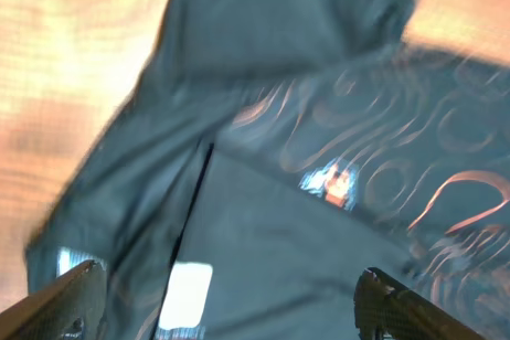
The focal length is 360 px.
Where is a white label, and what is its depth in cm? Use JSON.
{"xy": [191, 274], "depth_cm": 24.8}
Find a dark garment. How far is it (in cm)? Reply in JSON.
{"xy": [316, 152], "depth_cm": 28.2}
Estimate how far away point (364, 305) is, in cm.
7.1
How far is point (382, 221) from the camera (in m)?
0.299
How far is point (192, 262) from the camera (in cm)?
24.8
